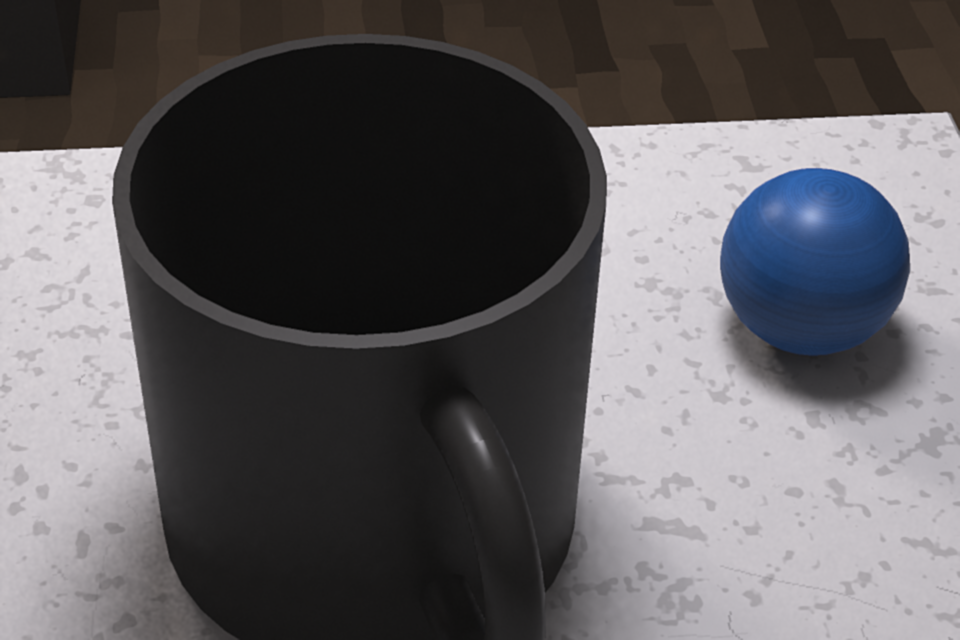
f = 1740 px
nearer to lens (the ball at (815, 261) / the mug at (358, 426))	the mug
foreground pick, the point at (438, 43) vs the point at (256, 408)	the point at (256, 408)
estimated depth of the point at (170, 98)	324 mm
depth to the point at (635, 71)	1958 mm
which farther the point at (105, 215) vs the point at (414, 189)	the point at (105, 215)
